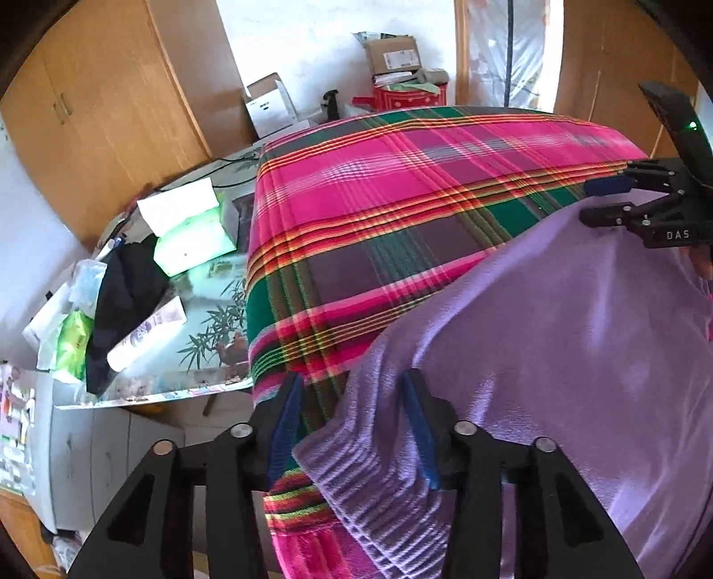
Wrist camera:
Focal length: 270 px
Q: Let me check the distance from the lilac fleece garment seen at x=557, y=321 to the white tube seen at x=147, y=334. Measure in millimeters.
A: About 436 millimeters.
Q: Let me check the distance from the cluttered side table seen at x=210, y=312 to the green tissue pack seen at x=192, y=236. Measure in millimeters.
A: About 116 millimeters.
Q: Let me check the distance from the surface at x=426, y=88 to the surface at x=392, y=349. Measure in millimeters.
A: About 1022 millimeters.
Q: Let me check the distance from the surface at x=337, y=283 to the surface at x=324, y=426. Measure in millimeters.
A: About 81 millimeters.
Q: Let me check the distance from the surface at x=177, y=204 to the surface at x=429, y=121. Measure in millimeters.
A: About 349 millimeters.
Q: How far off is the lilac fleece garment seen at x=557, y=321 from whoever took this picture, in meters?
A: It's about 0.122 meters away.
